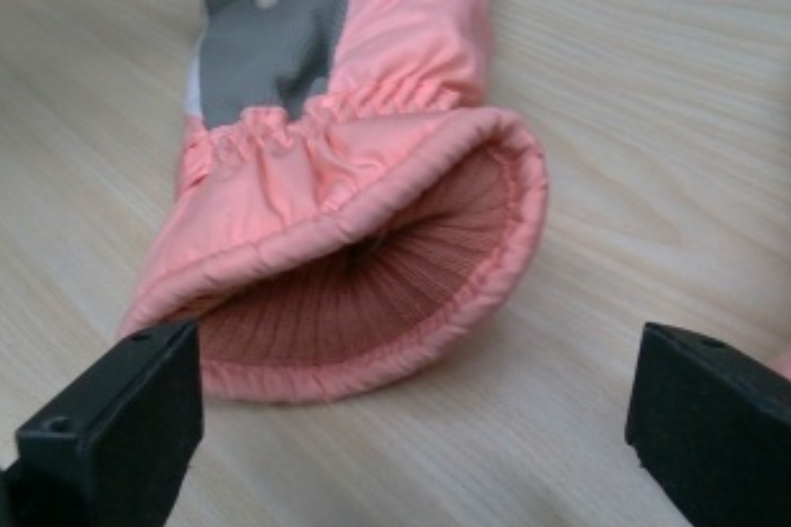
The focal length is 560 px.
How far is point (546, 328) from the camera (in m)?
0.147
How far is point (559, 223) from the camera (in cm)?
16.7
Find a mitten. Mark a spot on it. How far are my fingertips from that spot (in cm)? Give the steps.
Where the fingertips would meet: pixel (404, 339), depth ≈ 11.2 cm
Mitten: pixel (346, 241), depth ≈ 10.3 cm
Forward = object depth − fingertip depth = 10.3 − 11.2 = -0.9 cm
Right of the fingertips ≈ -1.1 cm
Down from the fingertips ≈ -1.9 cm
Straight-line distance = √(forward² + right² + down²) = √((-0.9)² + (-1.1)² + (-1.9)²) = 2.4 cm
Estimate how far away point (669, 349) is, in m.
0.077
